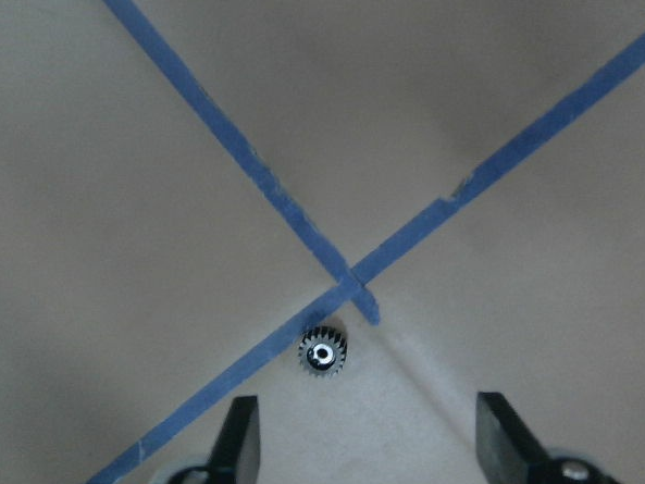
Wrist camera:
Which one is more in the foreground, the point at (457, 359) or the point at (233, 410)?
point at (233, 410)
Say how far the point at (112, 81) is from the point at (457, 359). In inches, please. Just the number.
7.9
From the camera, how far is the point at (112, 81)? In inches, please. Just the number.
8.9
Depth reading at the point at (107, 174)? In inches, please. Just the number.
9.2
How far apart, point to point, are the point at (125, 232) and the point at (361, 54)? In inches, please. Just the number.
5.3
